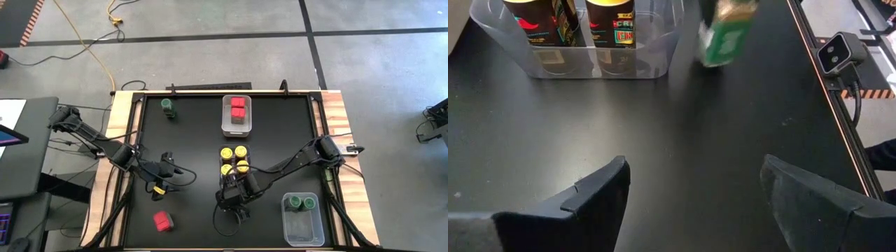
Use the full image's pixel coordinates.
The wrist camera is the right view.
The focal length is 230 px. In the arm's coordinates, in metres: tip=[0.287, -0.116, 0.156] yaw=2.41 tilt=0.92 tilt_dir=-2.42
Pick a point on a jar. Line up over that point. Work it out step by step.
Jar: at (724, 31)
Going straight down, the gripper lands at: (663, 219)
Error right in the image: about 0.053 m
Error up in the image: about 0.183 m
Image right, in the arm's axes = (cos(yaw), sin(yaw)) = (cos(2.41), sin(2.41)) = (-0.744, 0.668)
Image up, in the arm's axes = (-sin(yaw), cos(yaw)) = (-0.668, -0.744)
Move = error right * image right + error up * image up = 0.053 * (-0.744, 0.668) + 0.183 * (-0.668, -0.744) = (-0.162, -0.101) m
Goal = tip + move = (0.287, -0.116) + (-0.162, -0.101) = (0.125, -0.217) m
Length of the move = sqrt((-0.162)^2 + (-0.101)^2) = 0.191 m
Lined up before the move (within 0.02 m)? 0.191 >= 0.02, so no
